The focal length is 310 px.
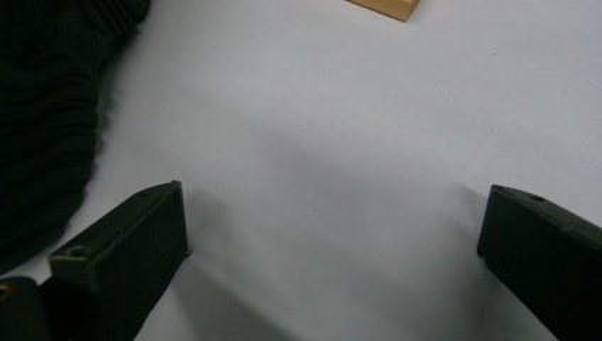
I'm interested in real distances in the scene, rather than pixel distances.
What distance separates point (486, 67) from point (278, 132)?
0.324ft

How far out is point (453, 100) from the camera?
13.2 centimetres

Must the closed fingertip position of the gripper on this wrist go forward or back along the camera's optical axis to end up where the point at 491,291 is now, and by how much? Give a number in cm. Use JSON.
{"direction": "back", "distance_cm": 2.6}

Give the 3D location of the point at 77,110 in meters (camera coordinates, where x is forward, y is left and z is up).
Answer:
(0.112, 0.082, 0.022)

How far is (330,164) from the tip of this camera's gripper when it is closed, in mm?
12

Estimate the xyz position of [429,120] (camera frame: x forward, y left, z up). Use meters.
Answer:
(0.128, -0.054, 0.021)

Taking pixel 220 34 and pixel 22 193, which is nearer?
pixel 22 193

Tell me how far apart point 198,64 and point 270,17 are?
4.4 cm

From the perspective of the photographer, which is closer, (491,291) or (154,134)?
(491,291)

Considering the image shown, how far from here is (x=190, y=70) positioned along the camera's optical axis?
14.2 centimetres

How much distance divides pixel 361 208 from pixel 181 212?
0.203 ft

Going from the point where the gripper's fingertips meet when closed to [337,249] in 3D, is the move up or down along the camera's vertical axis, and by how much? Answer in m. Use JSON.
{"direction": "down", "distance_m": 0.021}

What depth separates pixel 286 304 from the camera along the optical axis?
100mm

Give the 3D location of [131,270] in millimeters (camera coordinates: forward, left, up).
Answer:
(63, 35, -21)

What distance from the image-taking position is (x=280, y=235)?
11.0cm

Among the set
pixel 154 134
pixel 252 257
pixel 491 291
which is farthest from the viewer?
pixel 154 134

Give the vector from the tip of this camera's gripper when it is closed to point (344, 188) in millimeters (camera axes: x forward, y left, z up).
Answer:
(4, -8, 0)

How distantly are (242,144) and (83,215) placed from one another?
64mm

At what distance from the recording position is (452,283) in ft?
0.336

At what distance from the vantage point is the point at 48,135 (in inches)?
4.06

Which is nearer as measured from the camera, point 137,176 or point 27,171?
point 27,171

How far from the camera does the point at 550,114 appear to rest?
0.419 ft

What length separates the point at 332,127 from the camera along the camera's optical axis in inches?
5.00

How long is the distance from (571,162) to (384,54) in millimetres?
87

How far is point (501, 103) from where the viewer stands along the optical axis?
13.1 cm

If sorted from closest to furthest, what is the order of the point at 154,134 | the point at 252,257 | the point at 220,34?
the point at 252,257, the point at 154,134, the point at 220,34

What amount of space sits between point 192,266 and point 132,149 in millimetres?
63
